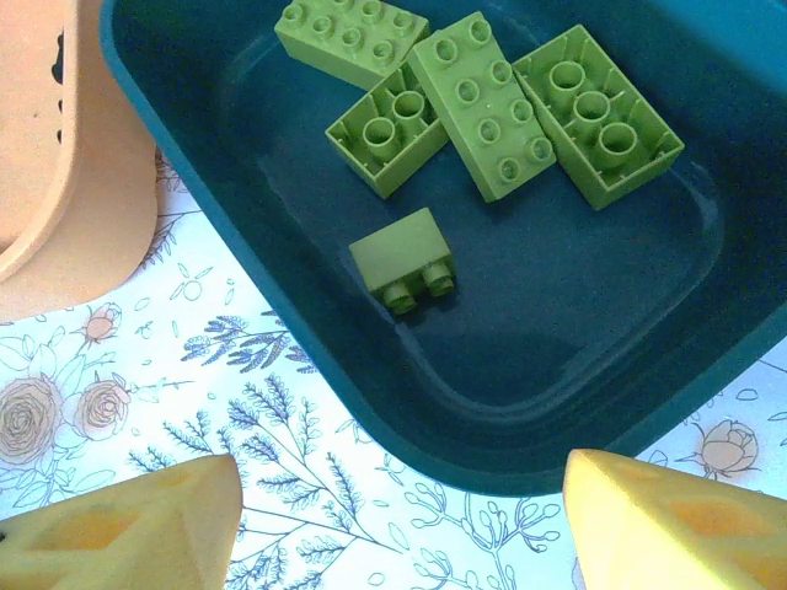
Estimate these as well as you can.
Compute the real length of the small green brick at <460, 66>. I need it in cm. No need to be exact. Answer in a sentence.
Answer: Physically, the small green brick at <460, 66> is about 6 cm in length.
With the gripper opened to 2 cm, will the small green brick at <460, 66> fit between the fingers?
Answer: No
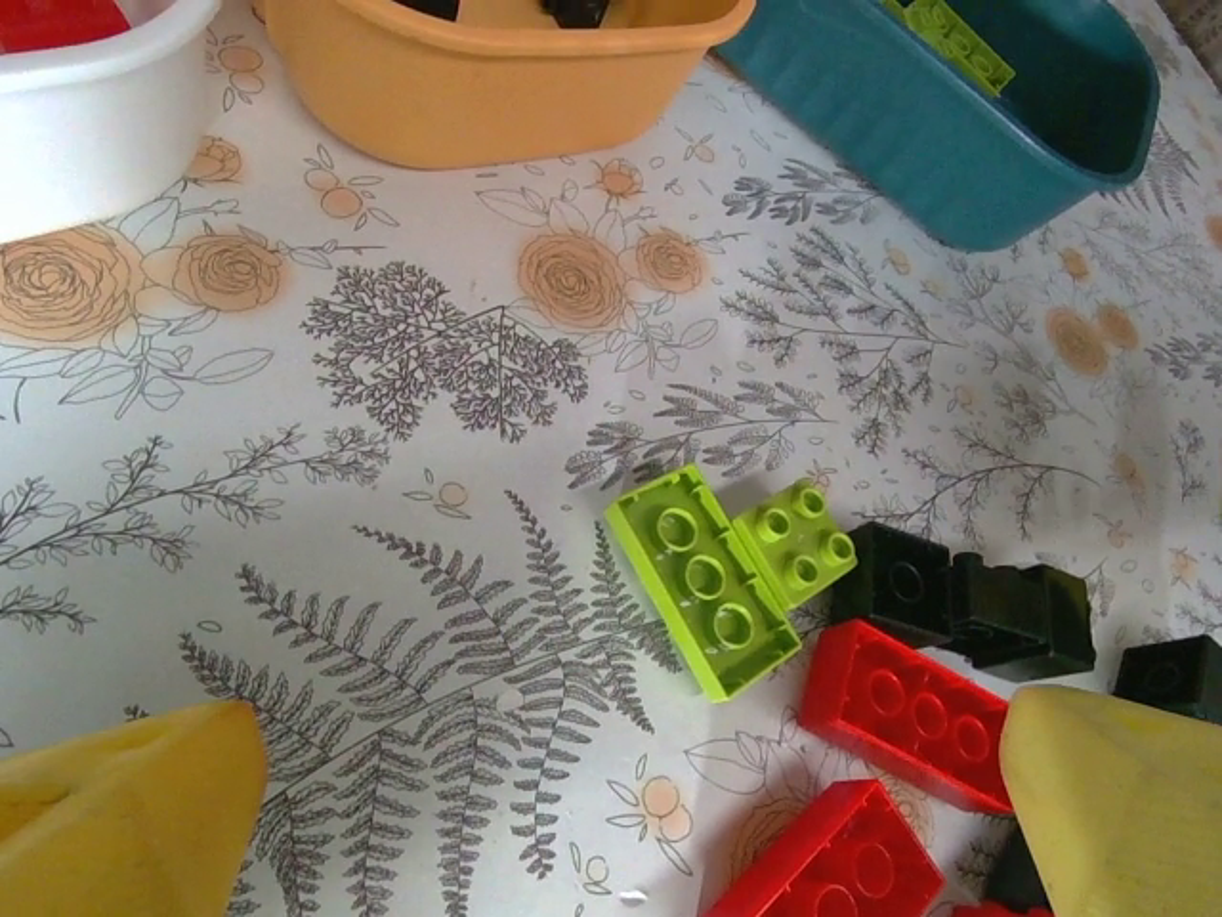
Compute the real length of the lime green lego at <732, 631>. I need it in cm. No need to be exact. Answer in a sentence.
Answer: Physically, the lime green lego at <732, 631> is about 6 cm in length.
